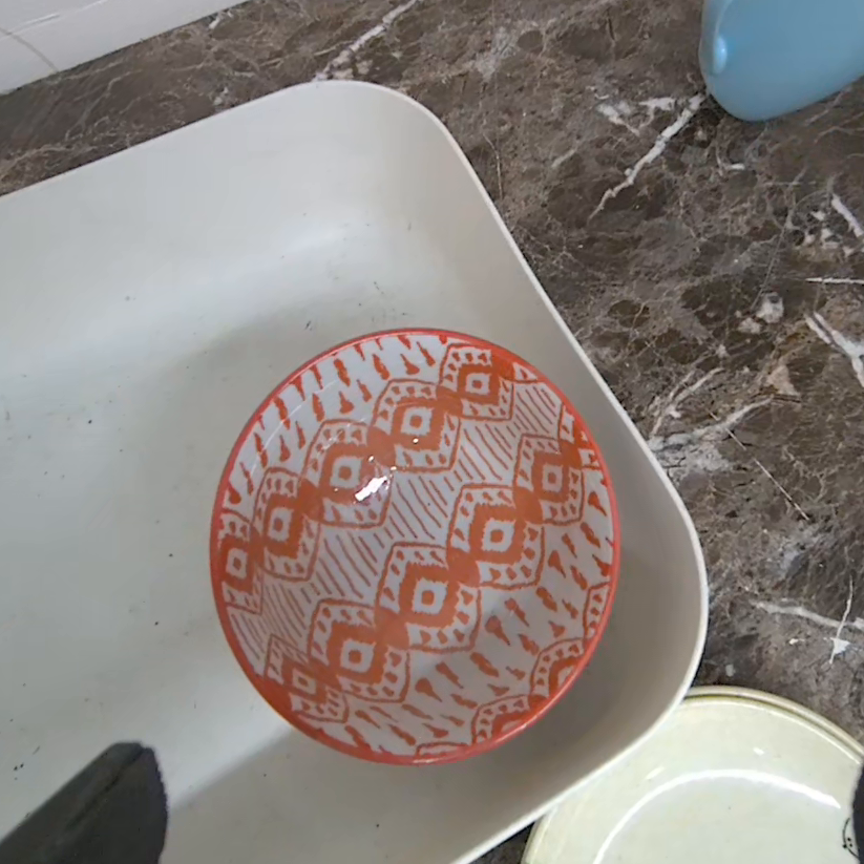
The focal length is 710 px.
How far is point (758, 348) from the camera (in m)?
0.334
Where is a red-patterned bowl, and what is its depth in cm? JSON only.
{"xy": [414, 557], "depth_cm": 24.9}
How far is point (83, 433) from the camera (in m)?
0.298
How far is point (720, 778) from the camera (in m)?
0.249
